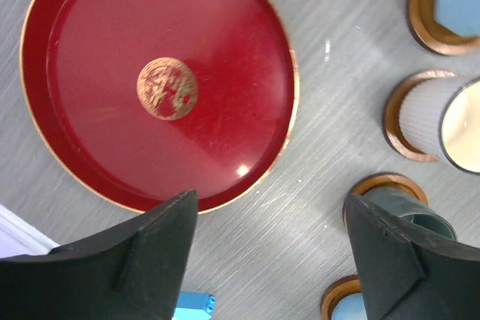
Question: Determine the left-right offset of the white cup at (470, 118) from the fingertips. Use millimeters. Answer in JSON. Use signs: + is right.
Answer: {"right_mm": 181}

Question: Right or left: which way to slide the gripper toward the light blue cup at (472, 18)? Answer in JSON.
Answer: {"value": "right"}

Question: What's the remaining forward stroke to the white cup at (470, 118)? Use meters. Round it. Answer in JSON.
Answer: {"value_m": 0.12}

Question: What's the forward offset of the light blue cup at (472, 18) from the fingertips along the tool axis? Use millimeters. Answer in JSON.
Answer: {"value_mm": 179}

